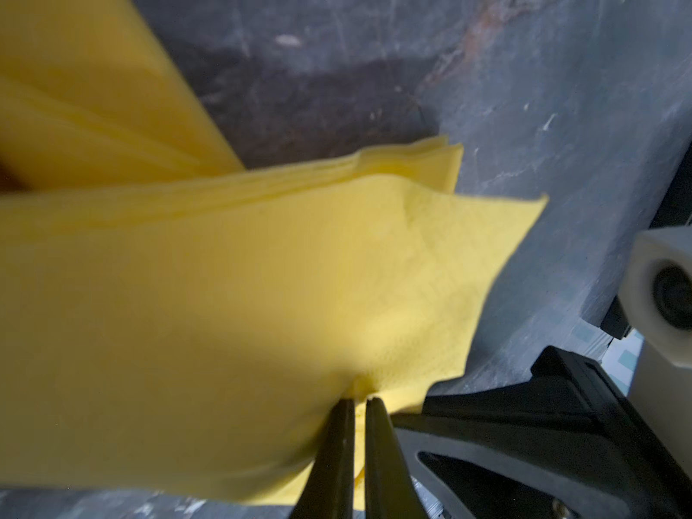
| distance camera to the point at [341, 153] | 3 in. |
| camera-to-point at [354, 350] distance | 4 in. |
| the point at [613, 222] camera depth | 8 in. |
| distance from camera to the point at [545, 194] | 5 in. |
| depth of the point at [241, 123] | 2 in. |
